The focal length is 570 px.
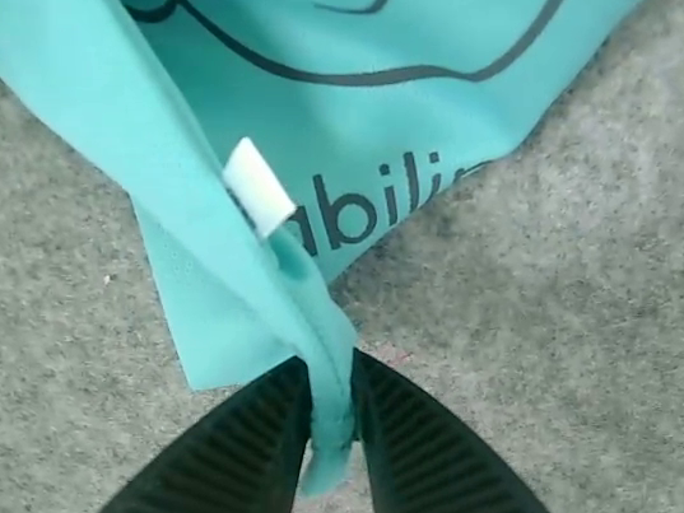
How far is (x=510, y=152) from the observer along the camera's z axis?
14.8cm

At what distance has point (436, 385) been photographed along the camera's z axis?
18.3 centimetres

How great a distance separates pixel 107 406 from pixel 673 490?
19.8cm

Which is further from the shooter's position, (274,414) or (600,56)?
(600,56)

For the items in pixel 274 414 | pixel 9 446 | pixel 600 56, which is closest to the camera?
pixel 274 414

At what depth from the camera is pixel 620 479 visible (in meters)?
0.194

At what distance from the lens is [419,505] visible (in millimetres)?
85

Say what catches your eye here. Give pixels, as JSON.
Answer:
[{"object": "small white tag", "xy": [259, 187]}]

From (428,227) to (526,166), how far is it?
0.031 m

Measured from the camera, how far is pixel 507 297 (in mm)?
168

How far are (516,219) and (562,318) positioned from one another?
0.036 metres

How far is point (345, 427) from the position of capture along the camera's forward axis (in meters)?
0.126

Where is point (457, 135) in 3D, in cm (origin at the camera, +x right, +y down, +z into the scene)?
(2.8, -2.9, 13.8)

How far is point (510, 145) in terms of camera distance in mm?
144

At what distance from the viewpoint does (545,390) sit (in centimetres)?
18.1

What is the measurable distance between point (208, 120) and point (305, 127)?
0.078 feet

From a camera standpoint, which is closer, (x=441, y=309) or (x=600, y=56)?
(x=600, y=56)

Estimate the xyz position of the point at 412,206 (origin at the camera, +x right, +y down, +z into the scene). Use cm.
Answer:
(1.9, -1.3, 15.1)
